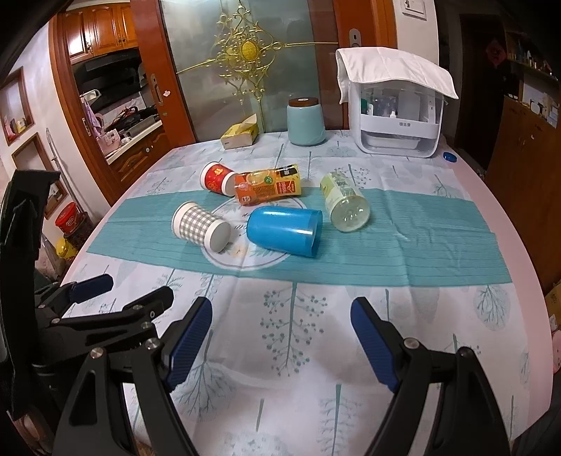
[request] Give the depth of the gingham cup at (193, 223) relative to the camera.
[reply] around 32.1 cm
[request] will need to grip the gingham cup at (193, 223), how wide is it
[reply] around 5.5 cm
